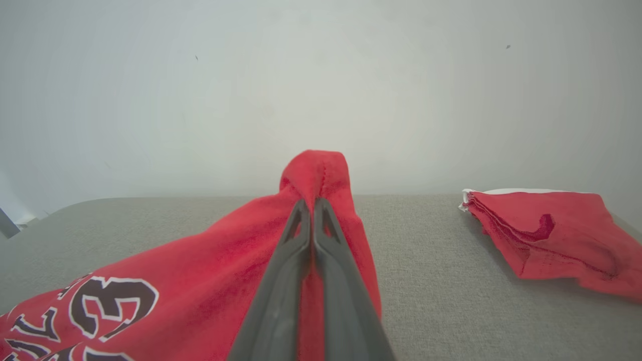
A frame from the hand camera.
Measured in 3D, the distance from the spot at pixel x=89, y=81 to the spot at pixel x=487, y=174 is 93.3 cm.
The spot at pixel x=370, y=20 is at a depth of 40.8 cm.
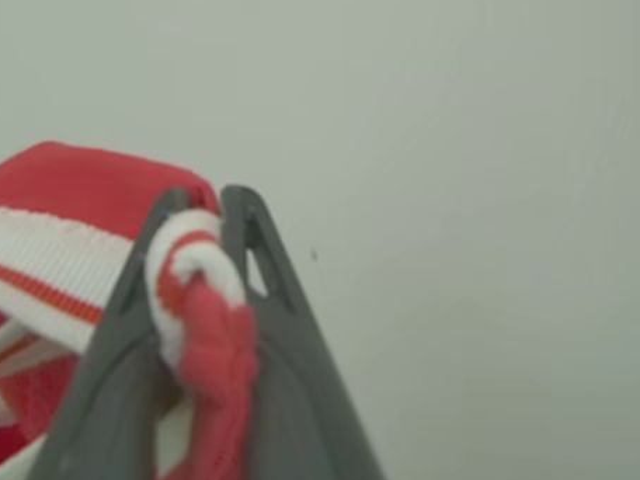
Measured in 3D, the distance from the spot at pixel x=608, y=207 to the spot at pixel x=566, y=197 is 3.5 cm.
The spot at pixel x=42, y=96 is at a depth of 38.6 cm.
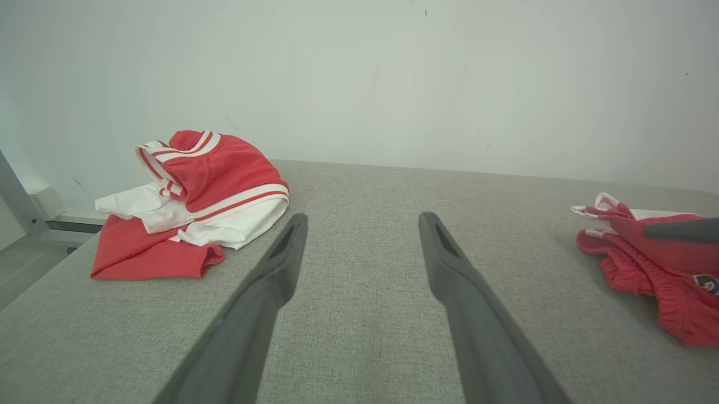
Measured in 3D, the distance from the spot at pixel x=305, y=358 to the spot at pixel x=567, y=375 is 18.4 cm.
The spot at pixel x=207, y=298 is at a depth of 22.2 cm.
